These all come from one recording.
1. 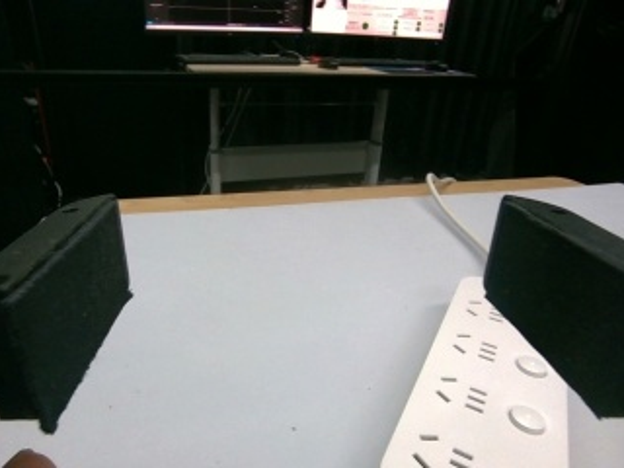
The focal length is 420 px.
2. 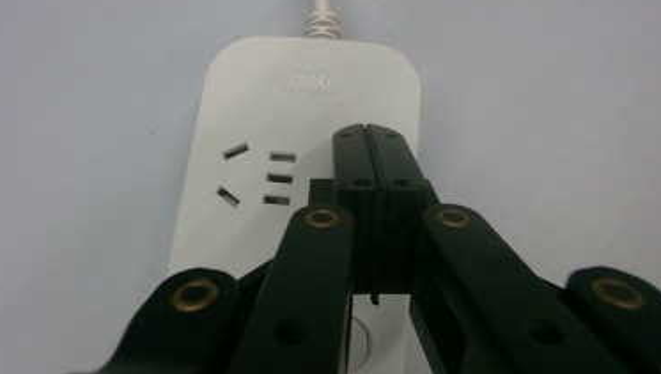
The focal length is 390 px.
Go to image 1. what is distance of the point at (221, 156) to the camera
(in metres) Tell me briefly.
Depth: 1.89m.
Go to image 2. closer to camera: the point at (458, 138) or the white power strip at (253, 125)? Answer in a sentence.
The nearer one is the white power strip at (253, 125).
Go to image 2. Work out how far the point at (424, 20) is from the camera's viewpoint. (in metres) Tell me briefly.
Around 0.15m.
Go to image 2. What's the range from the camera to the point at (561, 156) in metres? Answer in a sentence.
I'd estimate 0.14m.
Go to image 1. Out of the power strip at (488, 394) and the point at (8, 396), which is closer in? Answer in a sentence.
Pretty sure it's the point at (8, 396).
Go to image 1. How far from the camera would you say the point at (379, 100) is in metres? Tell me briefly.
2.03m or so.
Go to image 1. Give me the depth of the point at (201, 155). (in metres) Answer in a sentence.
I'd estimate 2.06m.
